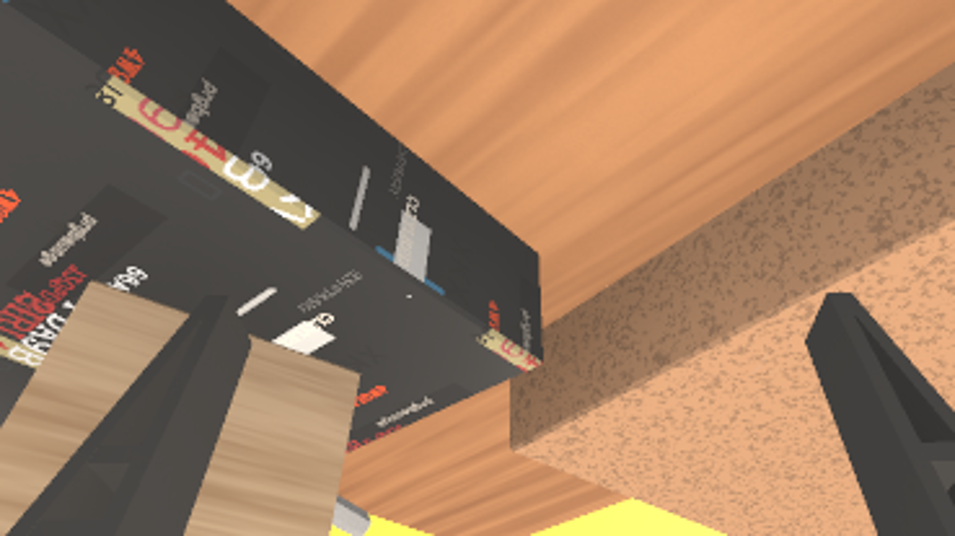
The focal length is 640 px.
From the end effector fingertips to the driver bit at column 350, row 519 it is 19.9 cm.
Relative to the gripper, the box at column 141, row 195 is on the left.
The side of the gripper that the block at column 239, row 513 is on is the left.
The approach depth from the fingertips to the box at column 141, row 195 is about 1.3 cm.
The point at column 803, row 63 is located 7.1 cm from the end effector's fingertips.
